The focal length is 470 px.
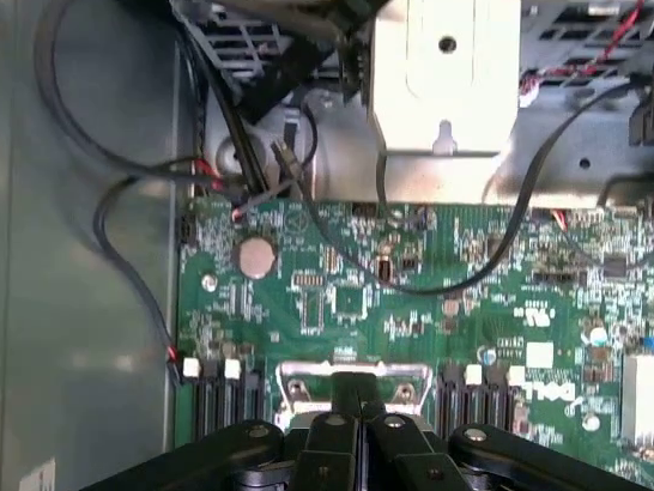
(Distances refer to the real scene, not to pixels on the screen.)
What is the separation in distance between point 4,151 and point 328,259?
0.15 meters

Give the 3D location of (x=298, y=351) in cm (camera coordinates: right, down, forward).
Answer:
(-1.4, 5.5, 24.1)

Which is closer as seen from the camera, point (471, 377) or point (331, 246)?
point (471, 377)

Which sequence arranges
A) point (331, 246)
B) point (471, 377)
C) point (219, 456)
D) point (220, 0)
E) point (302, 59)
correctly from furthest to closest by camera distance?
1. point (331, 246)
2. point (471, 377)
3. point (302, 59)
4. point (220, 0)
5. point (219, 456)

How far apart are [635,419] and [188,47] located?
11.25 inches

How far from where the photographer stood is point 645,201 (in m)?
0.25

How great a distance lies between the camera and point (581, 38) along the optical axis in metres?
0.19

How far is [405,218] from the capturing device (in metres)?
0.24

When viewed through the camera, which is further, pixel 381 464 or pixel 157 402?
pixel 157 402

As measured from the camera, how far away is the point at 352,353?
9.44 inches

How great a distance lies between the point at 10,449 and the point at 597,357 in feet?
0.80

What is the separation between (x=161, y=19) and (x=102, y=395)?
168mm

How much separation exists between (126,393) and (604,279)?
23.1cm

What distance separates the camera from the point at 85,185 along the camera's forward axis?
0.16 meters

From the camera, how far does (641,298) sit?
0.24 m

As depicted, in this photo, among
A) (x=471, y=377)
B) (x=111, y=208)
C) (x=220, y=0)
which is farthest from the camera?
(x=471, y=377)

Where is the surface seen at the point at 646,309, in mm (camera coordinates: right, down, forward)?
(159, 32, 235)

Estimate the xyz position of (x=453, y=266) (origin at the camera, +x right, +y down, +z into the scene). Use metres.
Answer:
(0.064, 0.011, 0.239)

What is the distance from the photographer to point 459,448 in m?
0.10

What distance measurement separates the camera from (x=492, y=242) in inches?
9.37

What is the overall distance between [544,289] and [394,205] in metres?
0.09

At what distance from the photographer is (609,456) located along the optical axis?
0.767ft
